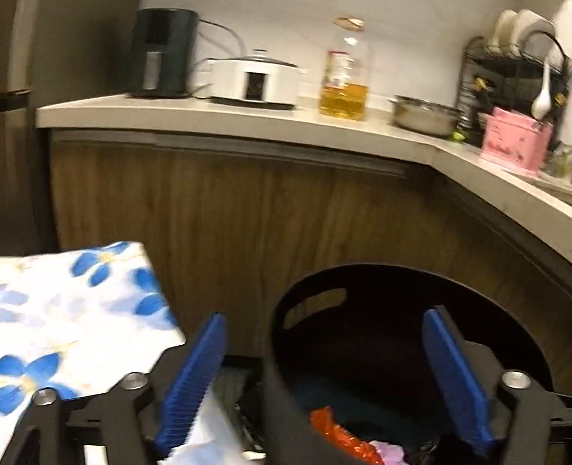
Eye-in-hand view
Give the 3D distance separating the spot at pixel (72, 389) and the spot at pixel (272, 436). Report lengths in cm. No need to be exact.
Around 17 cm, point to point.

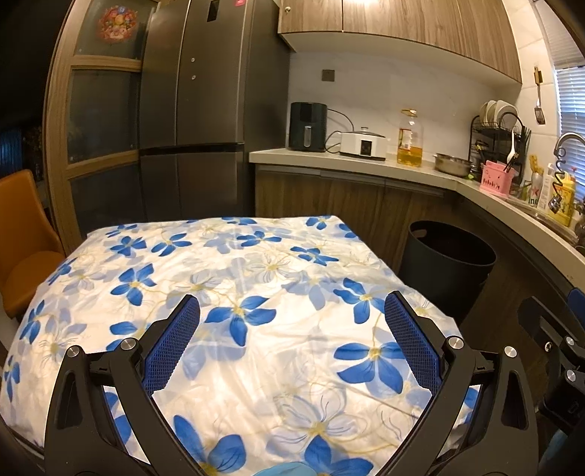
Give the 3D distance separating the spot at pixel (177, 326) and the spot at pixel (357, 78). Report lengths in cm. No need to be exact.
Around 163 cm, point to point.

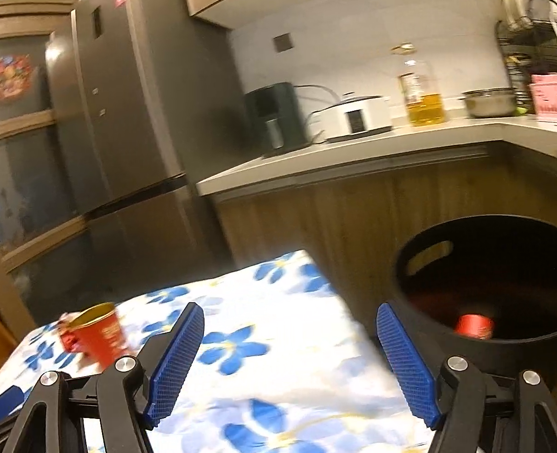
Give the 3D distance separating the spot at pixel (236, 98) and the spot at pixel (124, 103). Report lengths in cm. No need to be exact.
Around 61 cm, point to point.

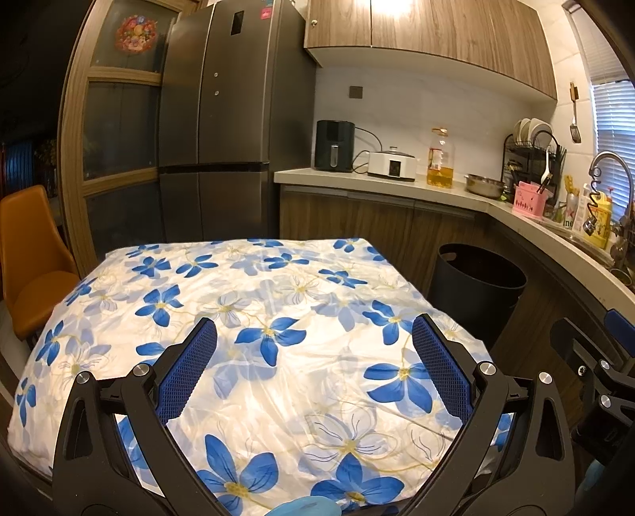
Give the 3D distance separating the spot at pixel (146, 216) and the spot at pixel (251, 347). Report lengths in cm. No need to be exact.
Around 132 cm, point to point.

